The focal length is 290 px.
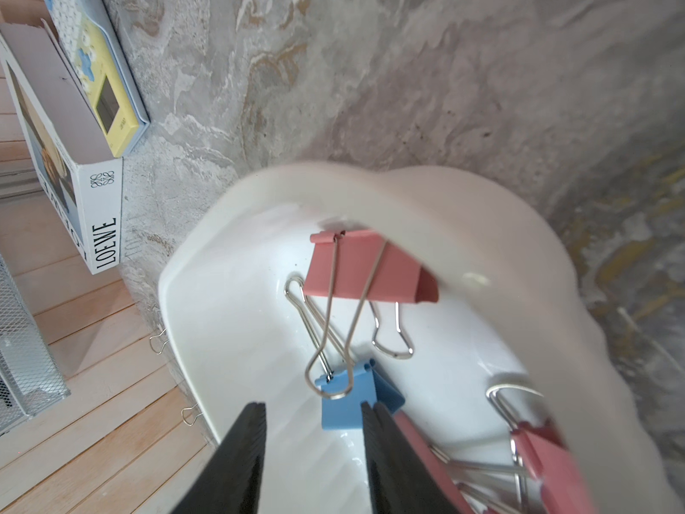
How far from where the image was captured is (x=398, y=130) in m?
0.10

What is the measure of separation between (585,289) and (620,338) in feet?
0.05

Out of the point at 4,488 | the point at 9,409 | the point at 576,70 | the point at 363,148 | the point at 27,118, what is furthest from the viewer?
the point at 4,488

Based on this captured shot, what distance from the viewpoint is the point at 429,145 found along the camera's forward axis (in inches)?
3.69

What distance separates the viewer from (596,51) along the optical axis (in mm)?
67

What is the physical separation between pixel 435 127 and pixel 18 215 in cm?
70.8

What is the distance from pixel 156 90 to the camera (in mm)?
182

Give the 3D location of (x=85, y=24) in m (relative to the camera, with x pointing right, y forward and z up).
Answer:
(-0.178, 0.180, 0.150)

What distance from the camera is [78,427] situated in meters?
0.46

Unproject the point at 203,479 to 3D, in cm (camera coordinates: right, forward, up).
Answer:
(-3.1, 6.1, -4.5)

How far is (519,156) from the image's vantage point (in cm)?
8.2

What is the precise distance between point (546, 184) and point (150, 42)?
0.22 metres

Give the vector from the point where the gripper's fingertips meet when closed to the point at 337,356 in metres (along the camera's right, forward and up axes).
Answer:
(0.004, 0.066, -0.002)

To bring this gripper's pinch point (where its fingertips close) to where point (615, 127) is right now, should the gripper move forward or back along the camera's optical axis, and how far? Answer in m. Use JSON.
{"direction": "back", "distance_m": 0.026}

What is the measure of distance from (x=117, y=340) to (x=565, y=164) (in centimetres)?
68.6

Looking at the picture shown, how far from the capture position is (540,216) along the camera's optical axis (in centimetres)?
8.4

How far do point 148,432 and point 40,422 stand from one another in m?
0.17

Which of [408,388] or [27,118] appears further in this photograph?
[27,118]

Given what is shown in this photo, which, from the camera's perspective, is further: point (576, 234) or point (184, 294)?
point (184, 294)

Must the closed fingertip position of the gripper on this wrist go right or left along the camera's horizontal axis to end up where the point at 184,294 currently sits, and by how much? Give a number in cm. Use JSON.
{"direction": "left", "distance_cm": 6.3}

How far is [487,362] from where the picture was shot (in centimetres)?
10.8

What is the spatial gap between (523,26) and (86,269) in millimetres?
695

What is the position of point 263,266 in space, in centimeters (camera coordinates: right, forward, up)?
(-4.5, 15.6, -0.5)

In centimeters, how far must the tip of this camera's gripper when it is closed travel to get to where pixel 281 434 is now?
8.1

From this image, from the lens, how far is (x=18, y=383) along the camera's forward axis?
13.86 inches

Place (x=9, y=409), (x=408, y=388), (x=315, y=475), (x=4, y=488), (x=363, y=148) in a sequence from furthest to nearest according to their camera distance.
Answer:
(x=4, y=488)
(x=9, y=409)
(x=315, y=475)
(x=408, y=388)
(x=363, y=148)

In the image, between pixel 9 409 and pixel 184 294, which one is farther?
pixel 9 409
